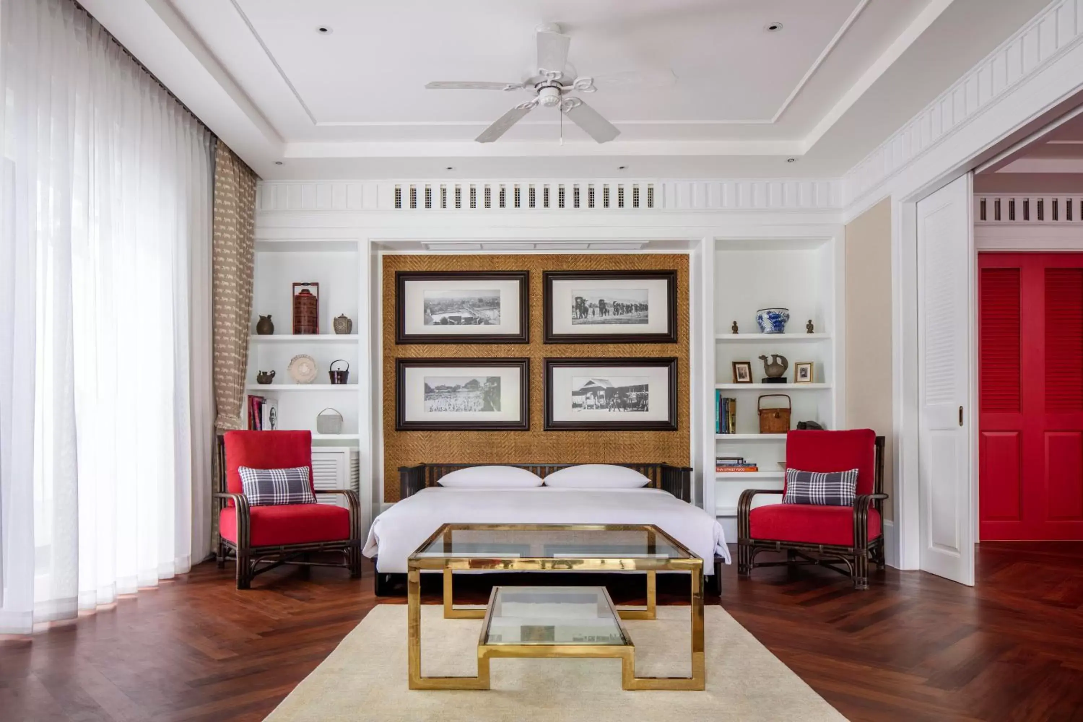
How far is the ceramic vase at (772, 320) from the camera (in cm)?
580.5
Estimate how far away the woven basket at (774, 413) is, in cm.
573.4
